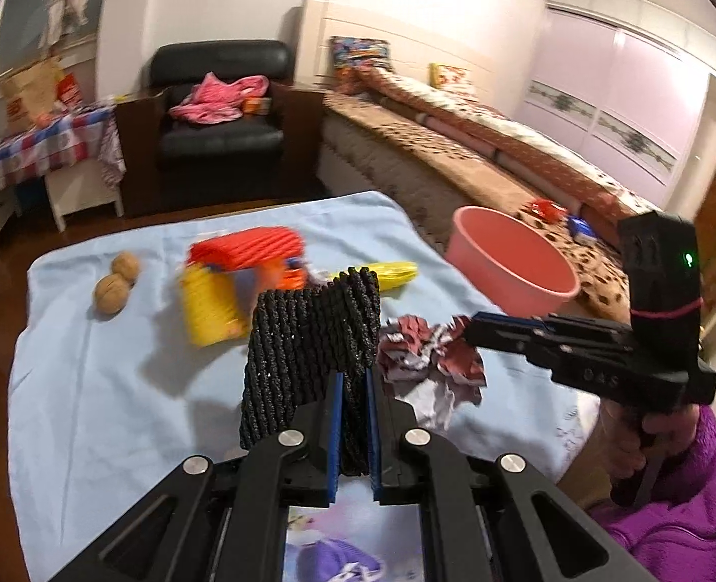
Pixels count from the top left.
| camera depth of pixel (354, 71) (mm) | 1387 |
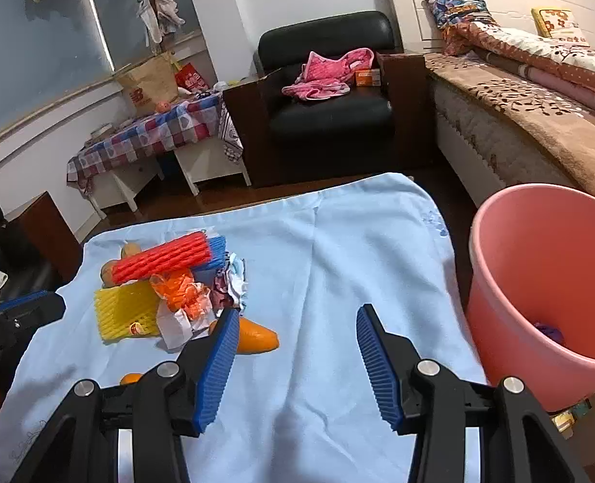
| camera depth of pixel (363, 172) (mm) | 1346 |
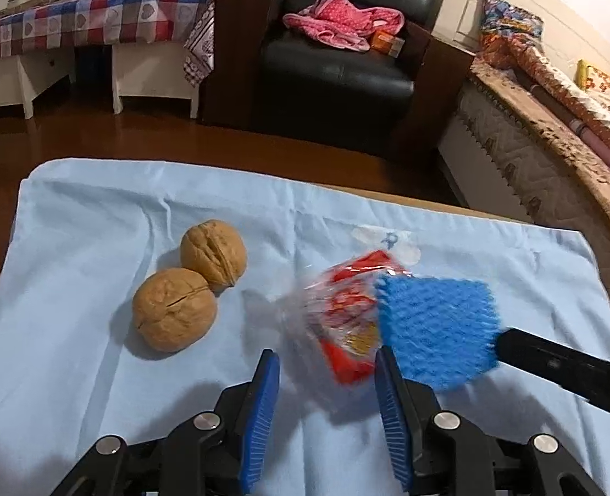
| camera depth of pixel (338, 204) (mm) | 225 |
